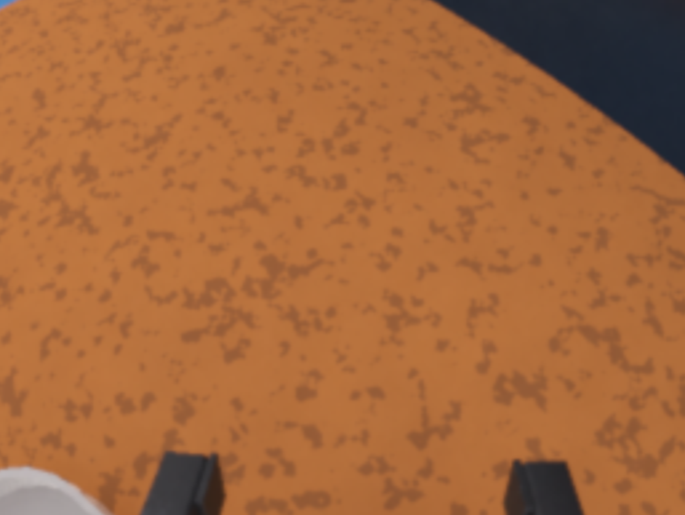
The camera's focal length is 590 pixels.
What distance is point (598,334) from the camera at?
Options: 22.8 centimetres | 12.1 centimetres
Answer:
22.8 centimetres
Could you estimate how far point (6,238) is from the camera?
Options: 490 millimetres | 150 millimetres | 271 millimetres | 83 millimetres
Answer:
271 millimetres
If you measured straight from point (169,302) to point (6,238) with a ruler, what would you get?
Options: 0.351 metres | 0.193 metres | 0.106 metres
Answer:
0.106 metres
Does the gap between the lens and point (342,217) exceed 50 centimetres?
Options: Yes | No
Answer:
No
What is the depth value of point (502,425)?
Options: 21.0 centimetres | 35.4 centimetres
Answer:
21.0 centimetres
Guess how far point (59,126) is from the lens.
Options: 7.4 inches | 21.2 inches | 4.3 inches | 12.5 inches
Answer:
12.5 inches
